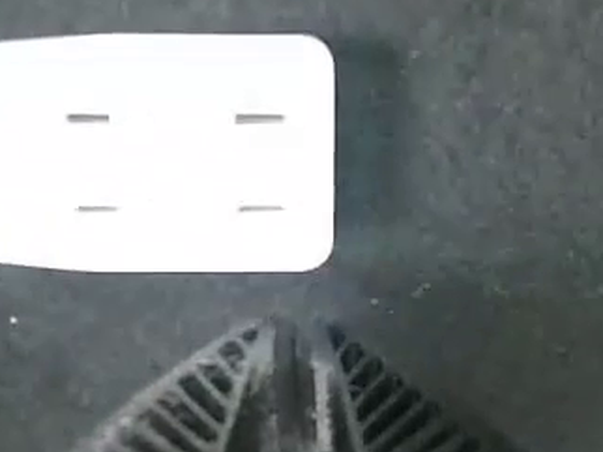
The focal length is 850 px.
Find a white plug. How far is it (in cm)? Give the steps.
Location: (90, 152)
Opposite edges: (121, 36), (121, 271)
Apparent span = 271 − 36 = 235 px
Real span ≈ 3.2 cm
Depth = focal length × real span / apparent span = 850 × 3.2 / 235 = 11.6 cm
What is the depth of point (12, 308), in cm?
13.7
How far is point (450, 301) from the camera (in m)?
0.139
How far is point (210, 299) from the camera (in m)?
0.137
